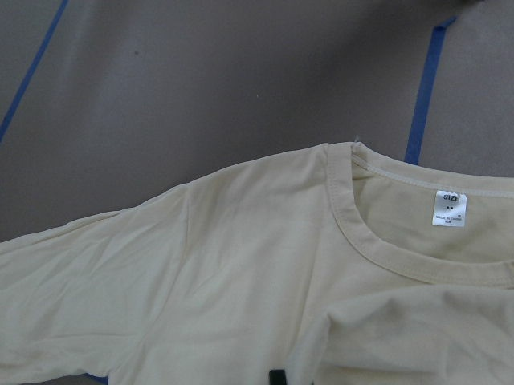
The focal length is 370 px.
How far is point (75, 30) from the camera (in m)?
0.407
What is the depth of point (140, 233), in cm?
31.5
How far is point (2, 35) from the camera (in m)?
0.431
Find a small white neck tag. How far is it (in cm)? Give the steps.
Position in the image: (450, 204)
Endpoints: (448, 225), (452, 192)
Apparent span = sqrt((452 - 448)^2 + (225 - 192)^2) = 33 px
Real span: about 2.5 cm
Distance from the camera = focal length * real span / apparent span = 370 * 2.5 / 33 = 28.0 cm
